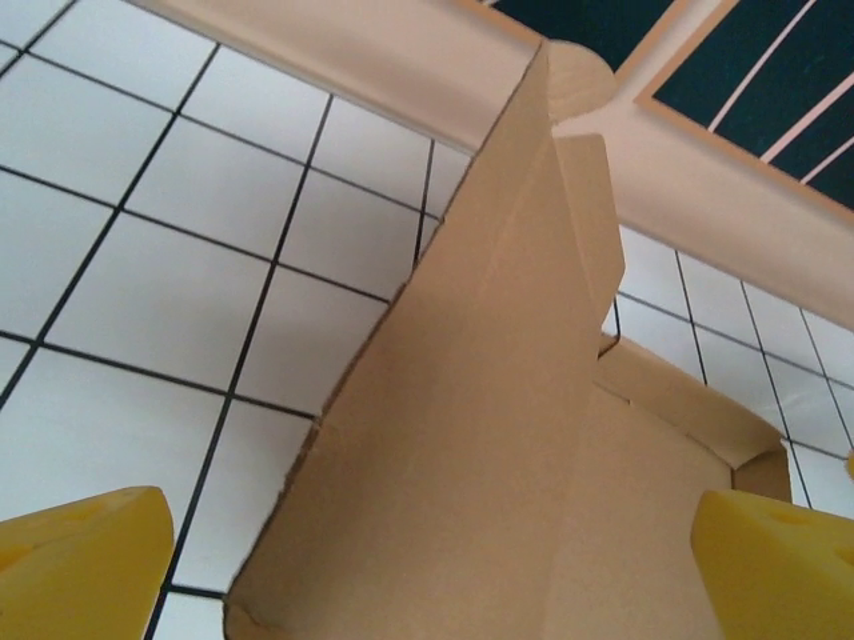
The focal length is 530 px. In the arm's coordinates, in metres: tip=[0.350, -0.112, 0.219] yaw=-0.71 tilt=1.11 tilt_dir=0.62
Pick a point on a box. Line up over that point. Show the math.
Box: pixel (553, 476)
Going straight down, the gripper lands at: (237, 615)
Gap right in the image ~ 0.166 m
Gap up in the image ~ 0.079 m
Image right, in the arm's axes = (cos(yaw), sin(yaw)) = (cos(-0.71), sin(-0.71)) = (0.758, -0.652)
Image up, in the arm's axes = (-sin(yaw), cos(yaw)) = (0.652, 0.758)
Move = gap right * image right + gap up * image up = 0.166 * (0.758, -0.652) + 0.079 * (0.652, 0.758) = (0.177, -0.048) m
Target = tip + move = (0.350, -0.112) + (0.177, -0.048) = (0.527, -0.160) m
Distance to move = sqrt(0.177**2 + (-0.048)**2) = 0.183 m
Already lined up (within 0.02 m)? 0.183 >= 0.02, so no
